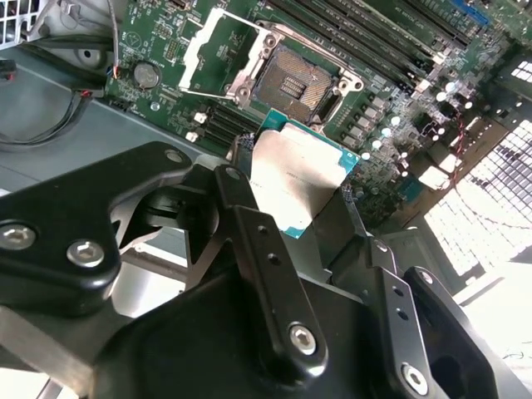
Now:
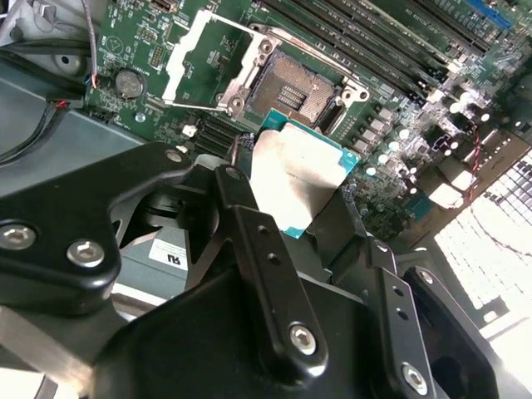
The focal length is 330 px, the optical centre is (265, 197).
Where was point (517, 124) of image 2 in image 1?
[498, 111]
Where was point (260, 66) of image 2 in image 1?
[265, 58]
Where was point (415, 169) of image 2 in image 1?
[406, 153]
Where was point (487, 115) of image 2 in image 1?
[470, 103]
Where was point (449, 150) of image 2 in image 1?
[436, 135]
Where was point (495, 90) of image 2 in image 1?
[478, 80]
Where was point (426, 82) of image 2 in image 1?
[414, 73]
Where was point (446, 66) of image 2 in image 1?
[432, 58]
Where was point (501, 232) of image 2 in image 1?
[482, 208]
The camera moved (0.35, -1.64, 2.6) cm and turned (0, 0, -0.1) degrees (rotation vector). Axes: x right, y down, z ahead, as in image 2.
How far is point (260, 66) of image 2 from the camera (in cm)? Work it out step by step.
In image 1: (265, 58)
Lens distortion: small
With the camera's turn undone = (265, 58) rotated by (0, 0, 0.1) degrees = (265, 58)
Parallax in y = 58 - 66 = -8 px, too small to triangulate
Depth by eye ≈ 23.7 cm
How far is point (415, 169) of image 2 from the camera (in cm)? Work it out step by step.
In image 1: (406, 153)
Lens distortion: small
With the camera's turn undone = (406, 153) rotated by (0, 0, 0.1) degrees = (406, 153)
Parallax in y = 153 - 169 = -16 px
Pixels from centre = 153 - 197 = -44 px
Depth = (focal length × move down - pixels from centre × move ahead) / parallax = (330 × (-1.64) - (-44) × 2.6) / (-16) = (-541.2 - (-114.4)) / (-16) = -426.8 / (-16) = 26.7 cm
